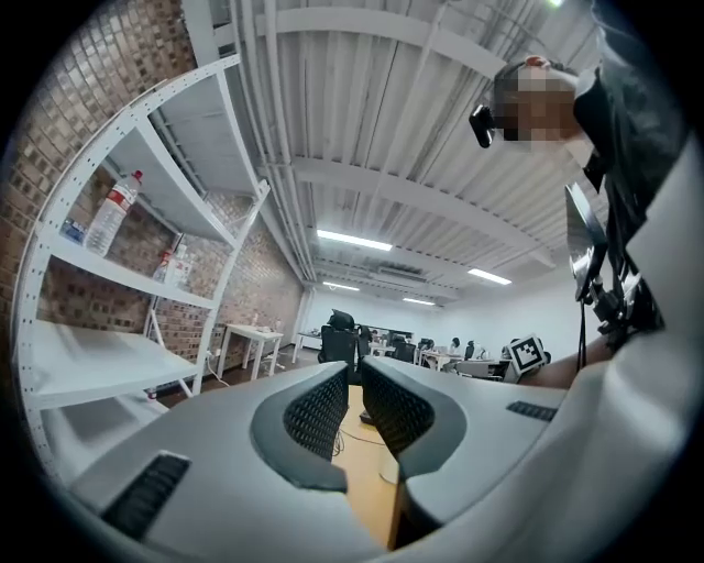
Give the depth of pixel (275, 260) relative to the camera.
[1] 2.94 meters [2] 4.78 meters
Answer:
1
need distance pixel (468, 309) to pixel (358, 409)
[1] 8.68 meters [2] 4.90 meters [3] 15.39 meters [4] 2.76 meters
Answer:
2
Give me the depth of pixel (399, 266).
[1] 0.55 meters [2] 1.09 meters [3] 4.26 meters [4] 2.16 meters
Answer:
3
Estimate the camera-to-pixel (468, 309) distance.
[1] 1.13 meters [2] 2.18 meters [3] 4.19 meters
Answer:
3
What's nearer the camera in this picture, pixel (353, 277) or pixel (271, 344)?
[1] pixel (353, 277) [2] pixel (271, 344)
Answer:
2
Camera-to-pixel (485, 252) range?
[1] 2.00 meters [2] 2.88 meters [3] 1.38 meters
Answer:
2
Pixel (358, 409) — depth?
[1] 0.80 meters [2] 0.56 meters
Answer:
2
